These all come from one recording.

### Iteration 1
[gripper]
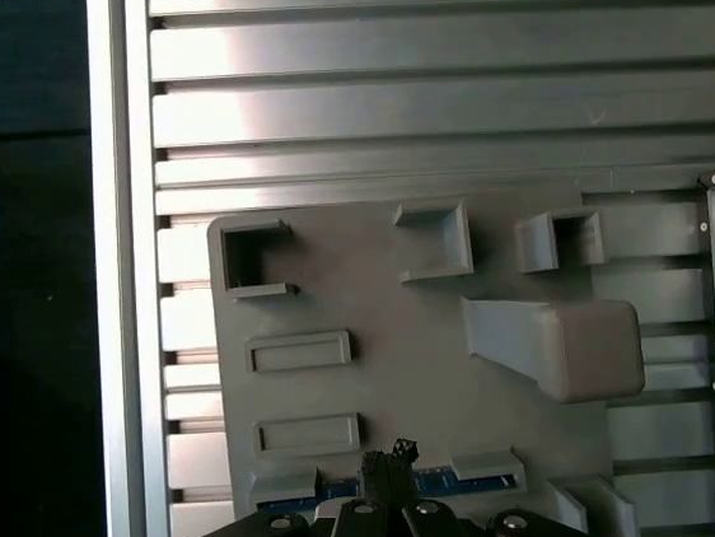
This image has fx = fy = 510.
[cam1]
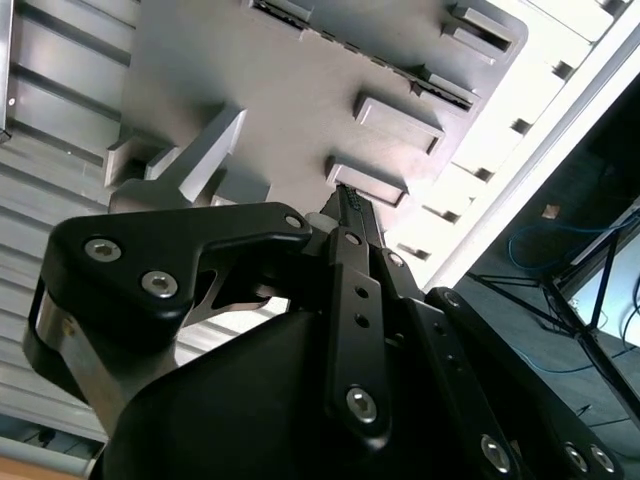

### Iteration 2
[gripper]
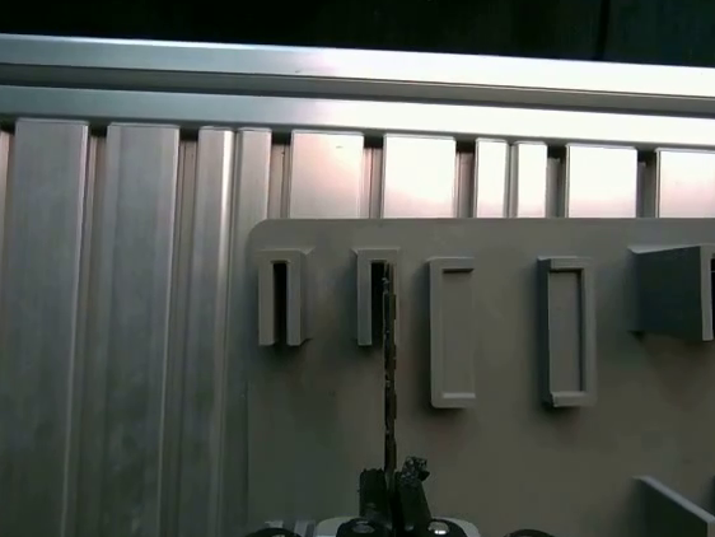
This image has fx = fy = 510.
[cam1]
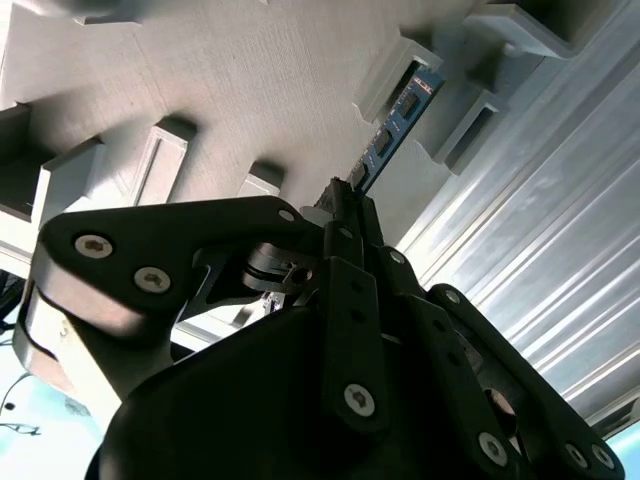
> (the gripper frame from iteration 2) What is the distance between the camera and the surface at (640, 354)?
8.2 inches
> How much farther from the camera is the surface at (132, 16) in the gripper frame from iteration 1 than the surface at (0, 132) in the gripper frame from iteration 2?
3.3 inches

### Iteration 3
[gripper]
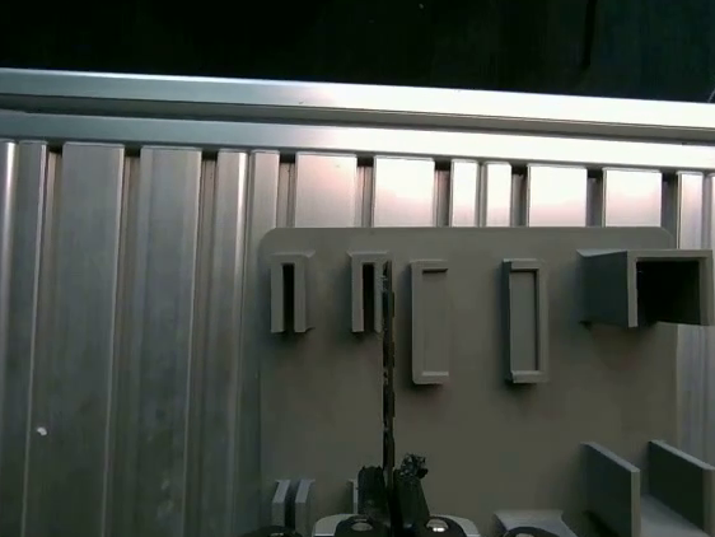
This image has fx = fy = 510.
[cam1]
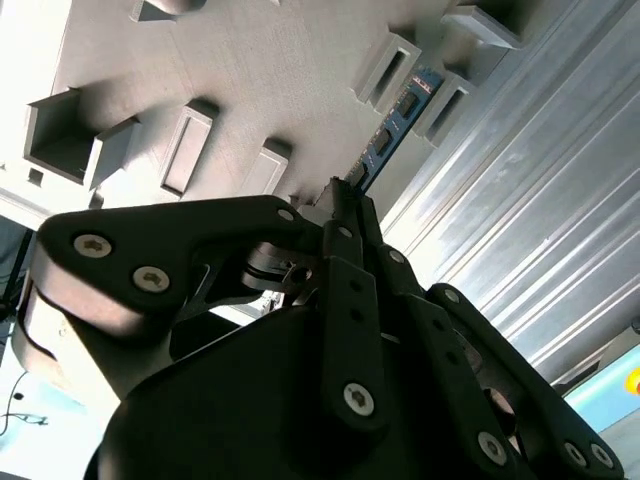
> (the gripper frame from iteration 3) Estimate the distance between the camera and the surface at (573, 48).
43.6 inches
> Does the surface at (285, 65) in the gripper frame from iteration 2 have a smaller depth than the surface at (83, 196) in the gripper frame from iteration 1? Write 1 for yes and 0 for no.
1
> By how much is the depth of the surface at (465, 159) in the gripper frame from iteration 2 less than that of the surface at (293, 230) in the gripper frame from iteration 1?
2.7 inches
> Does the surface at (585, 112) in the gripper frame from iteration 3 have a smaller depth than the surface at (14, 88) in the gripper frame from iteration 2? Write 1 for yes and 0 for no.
0
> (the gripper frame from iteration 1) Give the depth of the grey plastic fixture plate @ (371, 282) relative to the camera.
11.3 inches
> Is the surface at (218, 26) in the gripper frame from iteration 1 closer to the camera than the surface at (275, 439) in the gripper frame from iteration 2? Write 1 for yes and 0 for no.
0
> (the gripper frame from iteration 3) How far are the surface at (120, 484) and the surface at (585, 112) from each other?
11.9 inches
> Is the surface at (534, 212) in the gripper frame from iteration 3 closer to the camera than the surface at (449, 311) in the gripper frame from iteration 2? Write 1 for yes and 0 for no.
0
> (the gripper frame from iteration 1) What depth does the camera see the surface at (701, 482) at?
11.5 inches
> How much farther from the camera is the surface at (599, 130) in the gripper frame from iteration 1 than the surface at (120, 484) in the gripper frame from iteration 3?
2.1 inches
